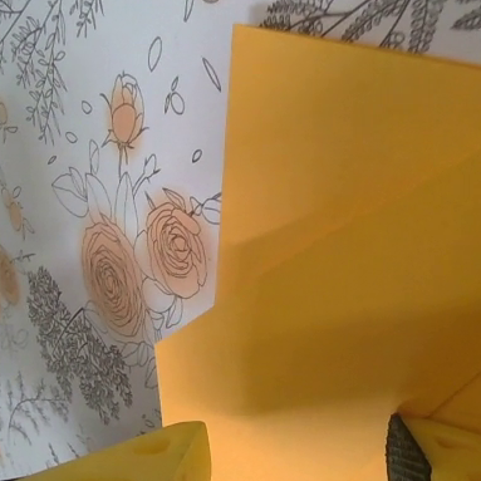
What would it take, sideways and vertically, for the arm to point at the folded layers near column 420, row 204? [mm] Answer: You point straight at the folded layers near column 420, row 204 after moving 17 mm right and 47 mm up.
